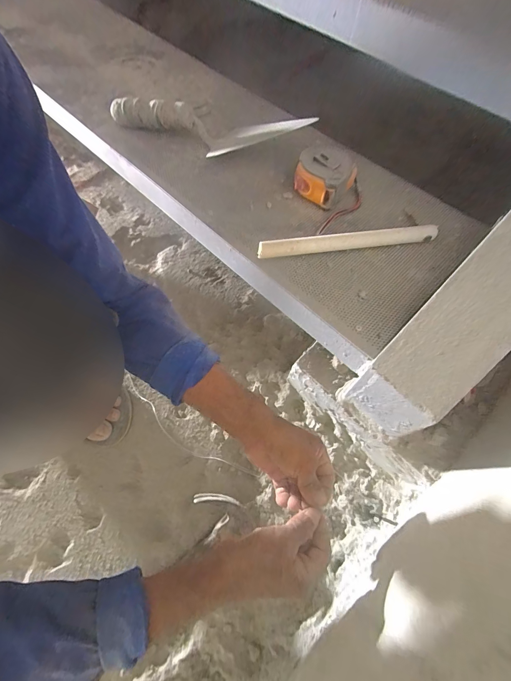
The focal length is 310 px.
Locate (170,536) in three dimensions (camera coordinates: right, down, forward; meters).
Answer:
(-0.125, 0.288, 0.452)

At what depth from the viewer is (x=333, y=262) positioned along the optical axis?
15.81 inches

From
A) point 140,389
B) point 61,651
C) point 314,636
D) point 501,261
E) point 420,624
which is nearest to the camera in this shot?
point 61,651

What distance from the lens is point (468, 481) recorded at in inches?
14.24

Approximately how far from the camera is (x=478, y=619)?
0.208 m

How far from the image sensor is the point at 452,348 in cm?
31.7

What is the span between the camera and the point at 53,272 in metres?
0.250

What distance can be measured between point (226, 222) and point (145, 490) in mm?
423

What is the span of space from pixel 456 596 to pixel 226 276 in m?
0.587

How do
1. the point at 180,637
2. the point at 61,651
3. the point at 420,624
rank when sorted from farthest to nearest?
the point at 180,637
the point at 420,624
the point at 61,651

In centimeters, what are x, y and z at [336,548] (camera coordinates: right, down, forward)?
(11.4, 29.5, 43.7)

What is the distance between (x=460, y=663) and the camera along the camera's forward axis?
0.646ft

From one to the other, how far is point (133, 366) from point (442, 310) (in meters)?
0.345

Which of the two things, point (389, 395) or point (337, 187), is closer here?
point (389, 395)

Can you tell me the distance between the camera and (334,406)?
45.7 centimetres

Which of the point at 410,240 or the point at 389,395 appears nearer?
the point at 389,395

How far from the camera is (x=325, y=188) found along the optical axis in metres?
0.413

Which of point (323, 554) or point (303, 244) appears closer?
point (323, 554)

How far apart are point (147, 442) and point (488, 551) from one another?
0.453 m

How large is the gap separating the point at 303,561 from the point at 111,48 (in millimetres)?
970

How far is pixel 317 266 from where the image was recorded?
0.399m

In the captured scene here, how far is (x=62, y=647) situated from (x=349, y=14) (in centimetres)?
74.8

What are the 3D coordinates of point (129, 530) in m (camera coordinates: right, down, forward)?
(-0.186, 0.280, 0.455)
